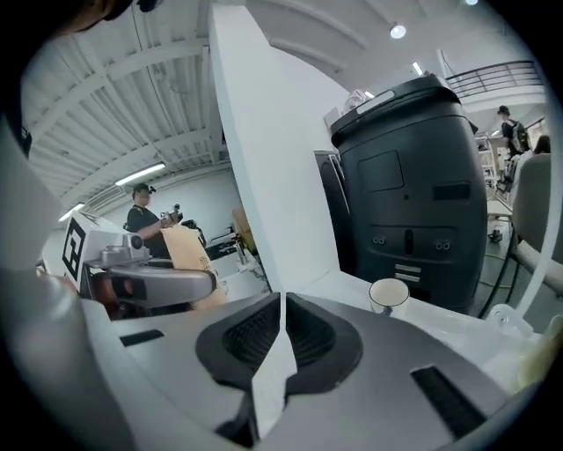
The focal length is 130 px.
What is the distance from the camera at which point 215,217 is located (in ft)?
10.364

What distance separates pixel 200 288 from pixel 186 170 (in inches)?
155.92

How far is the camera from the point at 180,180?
277.3 centimetres

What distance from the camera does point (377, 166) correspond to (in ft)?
1.241

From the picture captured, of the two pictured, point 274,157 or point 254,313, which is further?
point 274,157

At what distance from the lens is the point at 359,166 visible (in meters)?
0.441

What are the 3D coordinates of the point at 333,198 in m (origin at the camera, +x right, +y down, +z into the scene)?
(0.318, -0.177, 0.804)

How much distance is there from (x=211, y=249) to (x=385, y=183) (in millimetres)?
1517

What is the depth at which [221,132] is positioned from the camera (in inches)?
80.78

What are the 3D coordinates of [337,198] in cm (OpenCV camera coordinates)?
(34.9, -18.2, 82.1)

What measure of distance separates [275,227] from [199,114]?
2548 mm

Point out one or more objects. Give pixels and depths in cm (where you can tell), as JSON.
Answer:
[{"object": "person", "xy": [143, 216]}, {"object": "cup", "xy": [388, 293], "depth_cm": 19.8}, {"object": "black cabinet", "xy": [413, 175]}]

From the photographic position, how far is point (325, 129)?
1.573 m

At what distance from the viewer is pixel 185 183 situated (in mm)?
2843

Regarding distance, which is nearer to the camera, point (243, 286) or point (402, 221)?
point (402, 221)

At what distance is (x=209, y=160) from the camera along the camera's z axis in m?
2.995

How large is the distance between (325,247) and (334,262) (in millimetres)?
82

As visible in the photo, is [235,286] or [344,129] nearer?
[344,129]
